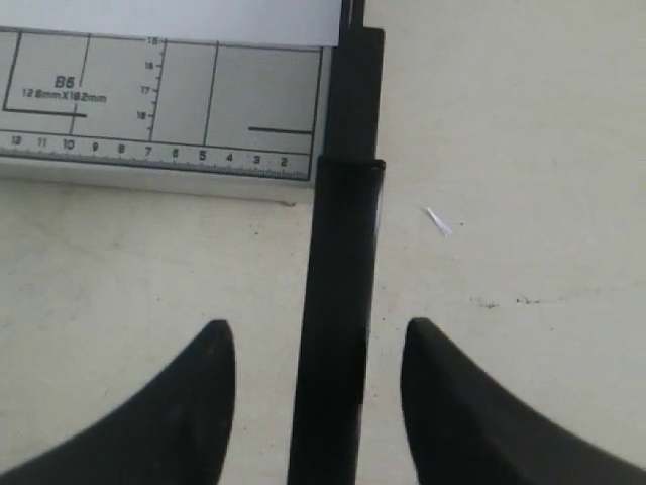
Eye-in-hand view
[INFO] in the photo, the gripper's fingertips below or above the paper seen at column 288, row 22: below
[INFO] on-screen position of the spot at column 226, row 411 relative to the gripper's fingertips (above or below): below
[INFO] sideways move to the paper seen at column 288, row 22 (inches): 0.4 to the left
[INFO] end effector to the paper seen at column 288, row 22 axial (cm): 10.8
